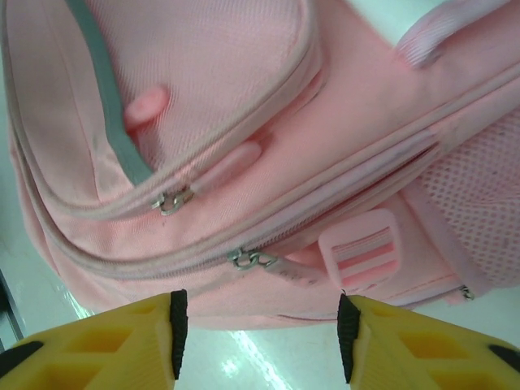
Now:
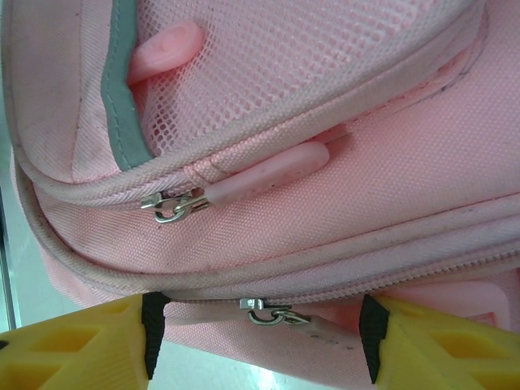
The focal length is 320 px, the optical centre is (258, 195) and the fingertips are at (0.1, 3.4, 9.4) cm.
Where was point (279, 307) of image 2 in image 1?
[252, 251]
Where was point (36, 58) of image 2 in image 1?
[51, 132]
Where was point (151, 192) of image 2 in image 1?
[157, 195]
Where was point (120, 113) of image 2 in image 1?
[126, 151]
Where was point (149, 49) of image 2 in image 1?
[133, 109]
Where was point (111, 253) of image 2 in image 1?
[132, 251]
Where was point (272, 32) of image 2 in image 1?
[209, 85]
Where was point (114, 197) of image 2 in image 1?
[133, 204]
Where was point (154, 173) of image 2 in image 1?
[157, 181]
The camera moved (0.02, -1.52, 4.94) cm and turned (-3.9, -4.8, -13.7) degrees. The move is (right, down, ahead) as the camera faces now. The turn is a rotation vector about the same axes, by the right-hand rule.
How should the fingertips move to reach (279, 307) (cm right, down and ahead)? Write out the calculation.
Match in image 1: (252, 251)
Lens distortion: small
Corrected for the turn = (252, 251) rotated by (3.9, 4.8, 13.7) degrees = (268, 229)
Parallax in y = 229 − 307 = -78 px
Pixels from centre = 229 − 195 = 34 px
Depth = (focal length × move down − pixels from centre × move ahead) ÷ parallax = (320 × (-1.52) − 34 × 4.94) ÷ (-78) = (-486.4 − 167.96) ÷ (-78) = -654.36 ÷ (-78) = 8.4 cm
Right of the camera = (x − centre x) × depth ÷ focal length = (279 − 258) × 8.4 ÷ 320 = 0.6 cm
Down from the camera = (y − centre y) × depth ÷ focal length = (307 − 195) × 8.4 ÷ 320 = 2.9 cm
Offset = (right, down, depth) − fingertips = (0.6, 2.9, 8.4) − (0.1, 3.4, 9.4) = (0.5, -0.5, -1.0) cm
If I closed now, would that point be between the fingertips? yes
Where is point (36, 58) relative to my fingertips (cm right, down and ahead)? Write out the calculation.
Match in image 1: (51, 132)
Lens distortion: small
Corrected for the turn = (51, 132) rotated by (3.9, 4.8, 13.7) degrees = (106, 70)
Parallax in x = 106 − 36 = 70 px
Pixels from centre = 106 − 258 = -152 px
Depth = (focal length × move right − pixels from centre × move ahead) ÷ parallax = (320 × 0.02 − (-152) × 4.94) ÷ 70 = (6.4 − (-750.88)) ÷ 70 = 757.28 ÷ 70 = 10.8 cm
Right of the camera = (x − centre x) × depth ÷ focal length = (36 − 258) × 10.8 ÷ 320 = -7.5 cm
Down from the camera = (y − centre y) × depth ÷ focal length = (58 − 195) × 10.8 ÷ 320 = -4.6 cm
Offset = (right, down, depth) − fingertips = (-7.5, -4.6, 10.8) − (0.1, 3.4, 9.4) = (-7.6, -8.0, 1.4) cm
If I closed now, would that point be between the fingertips? no
